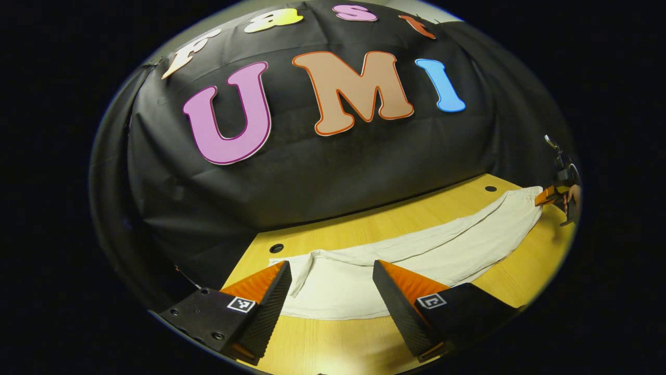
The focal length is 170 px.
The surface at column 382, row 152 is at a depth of 473 mm.
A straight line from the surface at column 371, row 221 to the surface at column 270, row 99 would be 516 mm long.
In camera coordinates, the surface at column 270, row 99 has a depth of 357 mm.
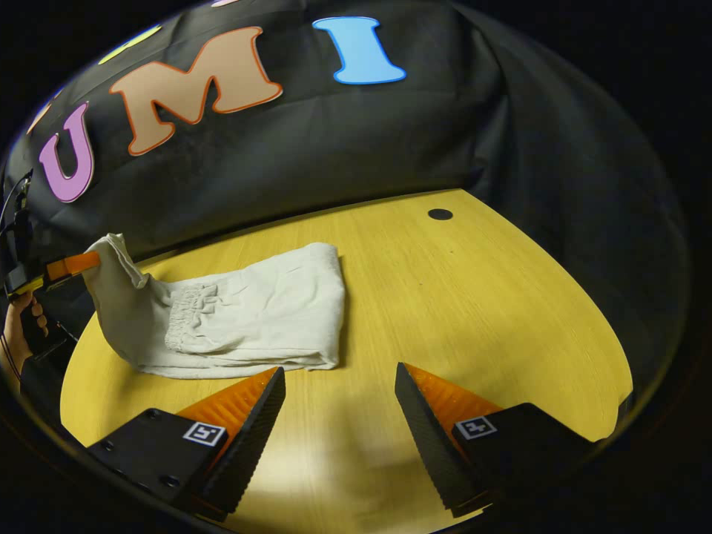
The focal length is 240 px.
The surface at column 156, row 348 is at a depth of 249 mm.
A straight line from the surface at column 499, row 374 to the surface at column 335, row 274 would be 255 mm long.
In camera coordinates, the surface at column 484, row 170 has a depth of 531 mm.
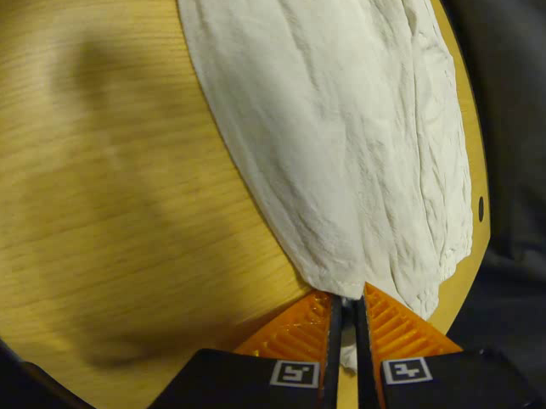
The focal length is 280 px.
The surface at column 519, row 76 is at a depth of 321 mm.
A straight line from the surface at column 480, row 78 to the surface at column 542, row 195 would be 349 mm long.
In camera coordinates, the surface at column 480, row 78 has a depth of 404 mm.
